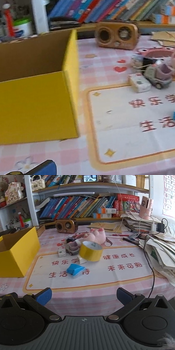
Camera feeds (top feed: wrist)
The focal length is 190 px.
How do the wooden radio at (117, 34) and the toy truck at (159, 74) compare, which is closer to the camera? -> The toy truck, it seems.
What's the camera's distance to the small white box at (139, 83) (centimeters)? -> 38.9 cm, roughly.
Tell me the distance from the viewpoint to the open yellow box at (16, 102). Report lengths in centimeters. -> That's 24.8 cm.
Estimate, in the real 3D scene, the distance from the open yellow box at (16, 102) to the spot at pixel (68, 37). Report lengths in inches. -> Just about 8.5 in.
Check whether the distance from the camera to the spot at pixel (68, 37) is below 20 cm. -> No
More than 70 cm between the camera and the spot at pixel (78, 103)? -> No
